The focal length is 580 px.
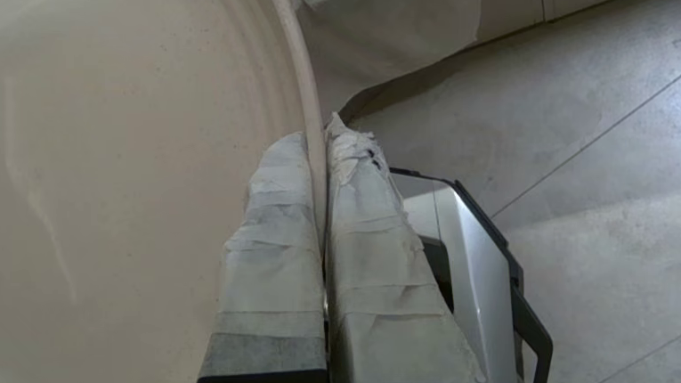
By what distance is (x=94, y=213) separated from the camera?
0.180 m

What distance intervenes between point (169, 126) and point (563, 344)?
3.413 ft

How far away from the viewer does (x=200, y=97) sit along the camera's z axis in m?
0.168

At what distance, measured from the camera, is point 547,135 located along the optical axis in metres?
1.088

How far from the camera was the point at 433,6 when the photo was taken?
2.594ft

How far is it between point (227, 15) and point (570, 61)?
3.371ft

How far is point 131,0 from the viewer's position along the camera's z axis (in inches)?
6.72

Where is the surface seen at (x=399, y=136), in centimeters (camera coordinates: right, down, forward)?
(11.5, -11.0, 118.2)

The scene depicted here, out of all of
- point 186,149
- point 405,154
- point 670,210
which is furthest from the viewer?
point 405,154

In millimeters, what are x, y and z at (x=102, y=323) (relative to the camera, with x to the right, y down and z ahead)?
(-77, 43, 179)

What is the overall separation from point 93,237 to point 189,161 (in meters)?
0.043

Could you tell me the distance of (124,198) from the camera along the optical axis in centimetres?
17.7

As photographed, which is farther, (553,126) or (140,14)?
(553,126)

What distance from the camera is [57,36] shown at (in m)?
0.178

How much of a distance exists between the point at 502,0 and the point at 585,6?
0.691 feet

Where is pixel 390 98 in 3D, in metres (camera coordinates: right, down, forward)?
(0.098, -0.189, 1.188)

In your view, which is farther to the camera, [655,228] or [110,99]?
[655,228]

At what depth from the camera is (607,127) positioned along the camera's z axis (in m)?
1.054

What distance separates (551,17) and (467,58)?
0.166 metres

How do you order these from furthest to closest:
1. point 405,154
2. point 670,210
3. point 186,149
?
point 405,154 > point 670,210 > point 186,149

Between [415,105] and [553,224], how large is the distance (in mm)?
338

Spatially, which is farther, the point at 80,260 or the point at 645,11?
the point at 645,11

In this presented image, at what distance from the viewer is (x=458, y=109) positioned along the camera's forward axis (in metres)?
1.142
